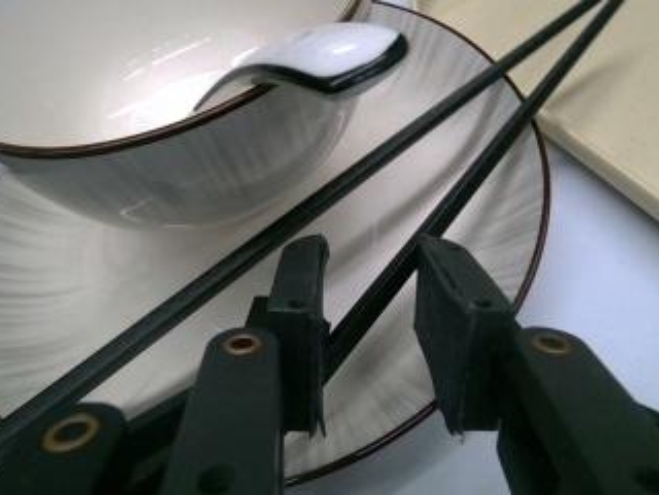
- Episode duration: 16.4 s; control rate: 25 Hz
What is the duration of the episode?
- 16.4 s
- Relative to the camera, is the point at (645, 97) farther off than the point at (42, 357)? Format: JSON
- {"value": true}
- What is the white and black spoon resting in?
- The smaller bowl
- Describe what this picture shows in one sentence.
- A black gripper reaches over a large pale dish with a brown rim, which holds a smaller bowl with a spoon in it and has two long black chopsticks lying across it.
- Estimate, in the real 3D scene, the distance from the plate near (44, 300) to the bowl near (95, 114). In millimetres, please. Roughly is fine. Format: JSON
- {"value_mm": 64}
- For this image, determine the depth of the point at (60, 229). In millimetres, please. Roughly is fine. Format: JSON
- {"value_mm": 160}
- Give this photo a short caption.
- Robot gripper over stacked tableware
